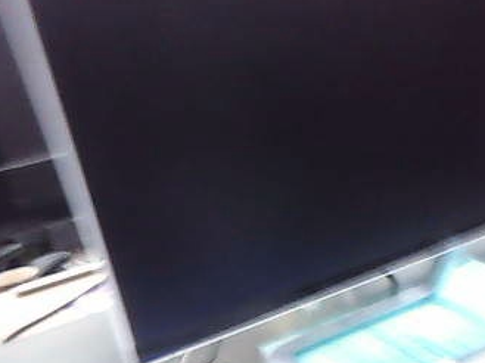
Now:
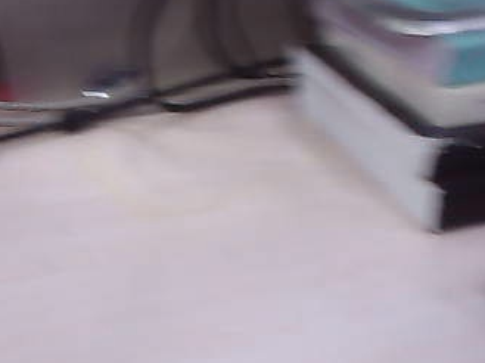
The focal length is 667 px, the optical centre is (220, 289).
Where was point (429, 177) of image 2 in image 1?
out of view
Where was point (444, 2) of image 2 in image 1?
out of view
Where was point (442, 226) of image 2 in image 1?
out of view
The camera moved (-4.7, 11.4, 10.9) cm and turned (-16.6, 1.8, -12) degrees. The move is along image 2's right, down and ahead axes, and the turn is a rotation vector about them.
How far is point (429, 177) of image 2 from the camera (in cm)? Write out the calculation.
Match in image 1: out of view, so can't triangulate
Depth by eye ≈ 38.4 cm
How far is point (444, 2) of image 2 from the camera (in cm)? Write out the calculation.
Match in image 1: out of view, so can't triangulate
Depth by eye ≈ 43.0 cm
